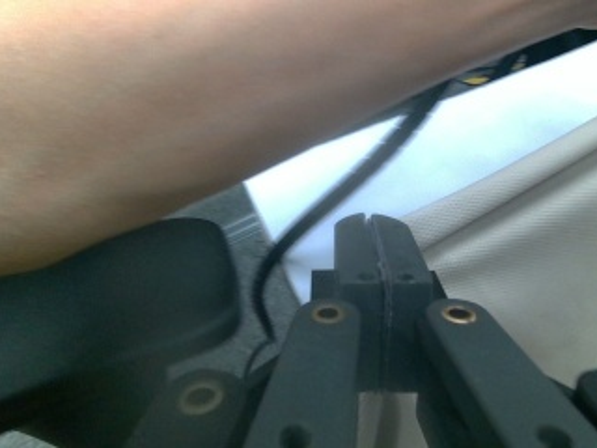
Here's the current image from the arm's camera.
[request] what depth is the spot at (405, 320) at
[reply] 78 millimetres
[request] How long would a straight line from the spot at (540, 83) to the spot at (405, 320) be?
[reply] 379 millimetres
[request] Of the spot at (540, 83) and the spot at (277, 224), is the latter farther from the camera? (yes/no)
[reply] no
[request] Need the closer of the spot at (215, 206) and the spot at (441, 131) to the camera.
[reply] the spot at (441, 131)
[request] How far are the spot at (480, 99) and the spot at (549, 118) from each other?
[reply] 62 millimetres
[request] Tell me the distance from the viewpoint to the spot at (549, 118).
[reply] 320 millimetres
